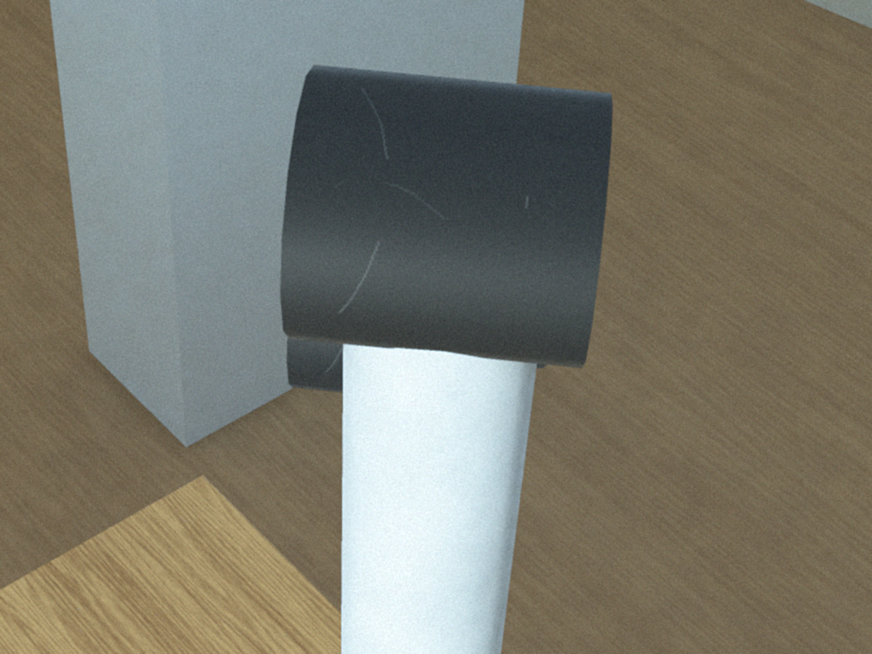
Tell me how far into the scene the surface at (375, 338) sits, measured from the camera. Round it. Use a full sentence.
From the lens, the surface at (375, 338) is about 0.42 m away.
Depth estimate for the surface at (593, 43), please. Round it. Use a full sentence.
The distance between the lens and the surface at (593, 43) is 3.27 m.
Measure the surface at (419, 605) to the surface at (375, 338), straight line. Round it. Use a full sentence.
A string stretched from the surface at (419, 605) to the surface at (375, 338) would measure 0.12 m.
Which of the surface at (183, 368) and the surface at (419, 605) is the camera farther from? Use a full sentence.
Of the surface at (183, 368) and the surface at (419, 605), the camera is farther from the surface at (183, 368).
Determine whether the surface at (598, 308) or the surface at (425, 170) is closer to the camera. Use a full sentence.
Of the surface at (598, 308) and the surface at (425, 170), the one in front from the camera's view is the surface at (425, 170).
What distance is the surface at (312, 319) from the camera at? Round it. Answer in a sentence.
The camera's distance to the surface at (312, 319) comes out to 0.42 m.
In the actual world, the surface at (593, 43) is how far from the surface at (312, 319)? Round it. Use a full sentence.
The surface at (593, 43) and the surface at (312, 319) are 2.91 m apart.
